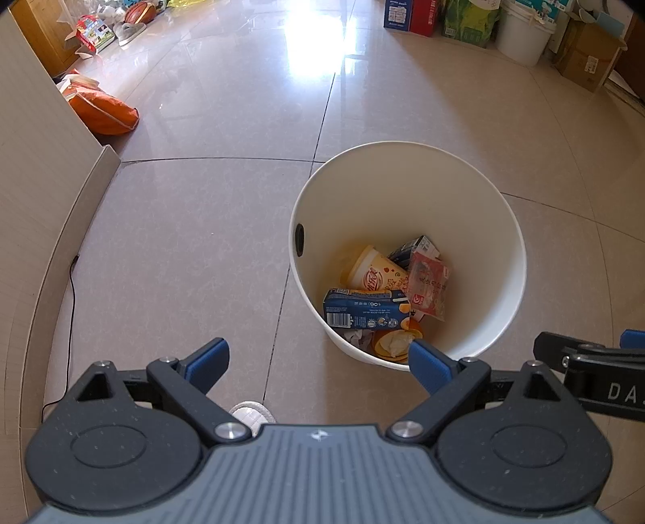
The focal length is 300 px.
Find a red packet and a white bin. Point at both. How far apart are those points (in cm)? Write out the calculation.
Red packet: at (428, 273), depth: about 38.9 cm
White bin: at (381, 193), depth: about 37.0 cm
Gap across the image: about 12.3 cm
Depth gap = 38.9 - 37.0 = 1.9 cm
Straight-line distance = sqrt(gap across the image^2 + depth gap^2) = sqrt(12.3^2 + 1.9^2) = 12.4 cm
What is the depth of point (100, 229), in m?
0.56
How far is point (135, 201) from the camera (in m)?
0.58
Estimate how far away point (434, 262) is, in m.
0.39
